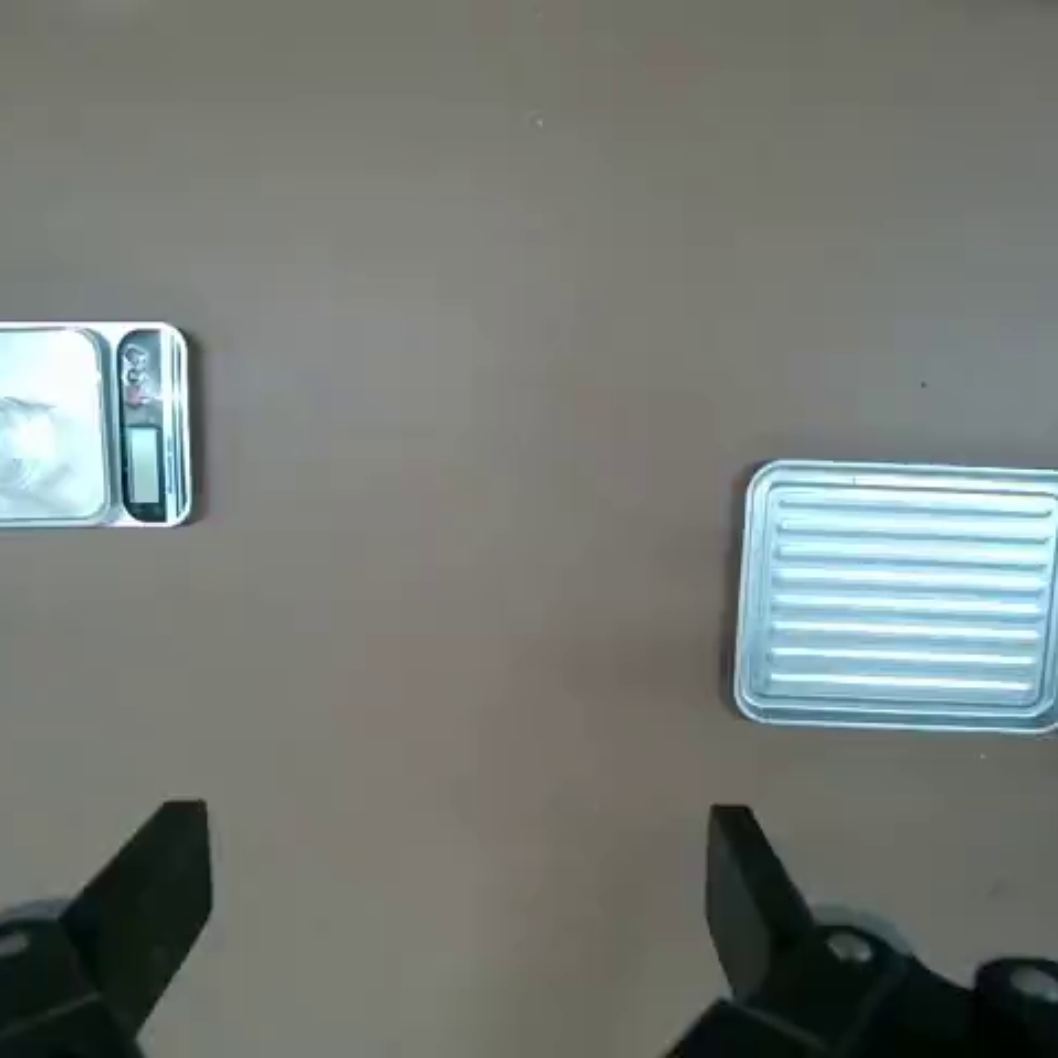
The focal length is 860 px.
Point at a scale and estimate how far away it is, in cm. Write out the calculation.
Position in the image: (102, 386)
Edges: (46, 322), (46, 525)
Apparent span = 525 − 322 = 203 px
Actual span ≈ 14.7 cm
Distance from the camera = focal length × actual span ÷ apparent span = 860 × 14.7 ÷ 203 = 62.3 cm
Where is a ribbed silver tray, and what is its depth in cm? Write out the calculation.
Position in the image: (915, 596)
Edges: (909, 725), (921, 465)
Apparent span = √((921 − 909)² + (725 − 465)²) = 260 px
Actual span ≈ 19.6 cm
Distance from the camera = focal length × actual span ÷ apparent span = 860 × 19.6 ÷ 260 = 64.8 cm
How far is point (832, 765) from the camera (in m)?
0.658
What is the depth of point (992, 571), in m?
0.637
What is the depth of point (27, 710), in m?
0.665
